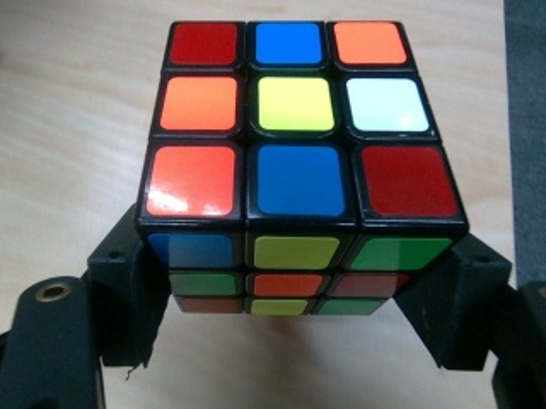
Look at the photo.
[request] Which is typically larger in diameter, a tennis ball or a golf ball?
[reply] A tennis ball is typically larger in diameter than a golf ball.
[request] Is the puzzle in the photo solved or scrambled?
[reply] It is scrambled.
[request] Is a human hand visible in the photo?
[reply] No, none is visible.
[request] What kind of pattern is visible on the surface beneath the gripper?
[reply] The surface has a pale wood-grain pattern.
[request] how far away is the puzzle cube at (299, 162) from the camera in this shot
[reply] 63mm
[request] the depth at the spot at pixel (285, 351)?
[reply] 134mm
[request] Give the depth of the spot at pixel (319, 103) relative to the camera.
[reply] 69mm
